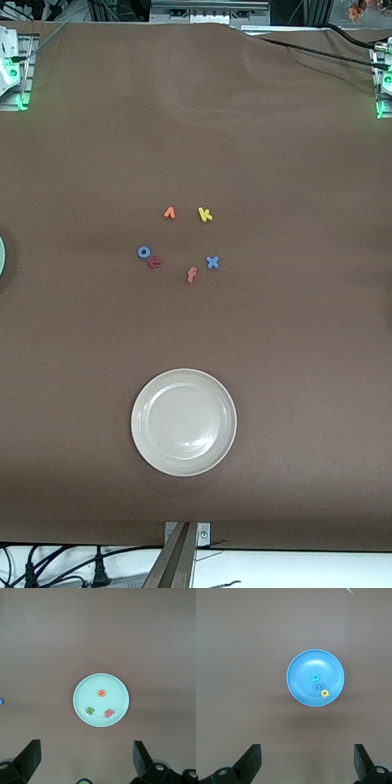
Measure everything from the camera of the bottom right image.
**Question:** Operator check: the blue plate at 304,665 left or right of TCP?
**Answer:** Left

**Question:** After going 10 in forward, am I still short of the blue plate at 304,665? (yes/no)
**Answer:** Yes

